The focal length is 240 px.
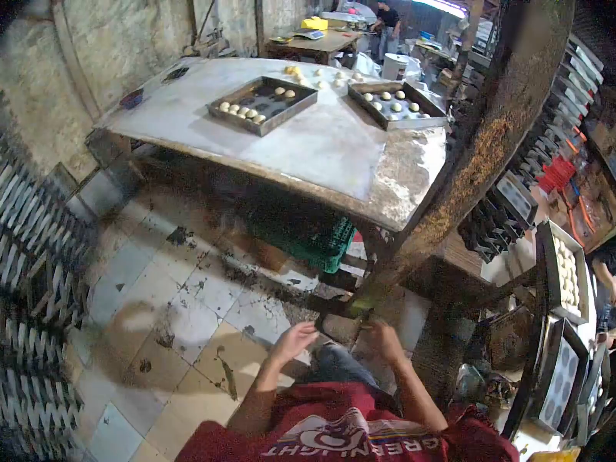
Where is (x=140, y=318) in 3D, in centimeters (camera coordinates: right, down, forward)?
(-123.3, 63.8, 133.3)

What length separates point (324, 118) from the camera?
1023 mm

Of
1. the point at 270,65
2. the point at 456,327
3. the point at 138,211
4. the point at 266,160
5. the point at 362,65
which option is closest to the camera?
the point at 266,160

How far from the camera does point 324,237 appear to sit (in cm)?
143.6

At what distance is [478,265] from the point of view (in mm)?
1597

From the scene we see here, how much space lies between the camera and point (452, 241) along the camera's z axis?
164.2 centimetres

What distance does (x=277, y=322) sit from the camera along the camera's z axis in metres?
1.43

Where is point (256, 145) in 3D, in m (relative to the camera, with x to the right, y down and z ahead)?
(-0.209, -0.352, 0.917)

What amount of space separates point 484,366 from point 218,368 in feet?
5.12

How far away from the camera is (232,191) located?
168.9 centimetres

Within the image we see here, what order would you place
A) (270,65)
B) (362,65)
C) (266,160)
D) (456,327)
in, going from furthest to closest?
(362,65) → (270,65) → (456,327) → (266,160)

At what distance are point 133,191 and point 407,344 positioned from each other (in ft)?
8.73

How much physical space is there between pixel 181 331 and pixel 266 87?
163.6cm

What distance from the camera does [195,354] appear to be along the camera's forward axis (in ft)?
4.16

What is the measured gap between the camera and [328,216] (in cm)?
141.1

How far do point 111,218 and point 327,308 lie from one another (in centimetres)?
235.9

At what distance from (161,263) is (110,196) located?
109.9cm

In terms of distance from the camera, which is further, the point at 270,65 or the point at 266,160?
the point at 270,65

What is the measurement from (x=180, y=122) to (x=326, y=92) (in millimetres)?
823

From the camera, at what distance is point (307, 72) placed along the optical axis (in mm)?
1246

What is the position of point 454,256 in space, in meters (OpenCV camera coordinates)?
(1.158, 0.196, 1.610)

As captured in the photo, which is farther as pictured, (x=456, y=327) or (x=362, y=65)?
(x=362, y=65)
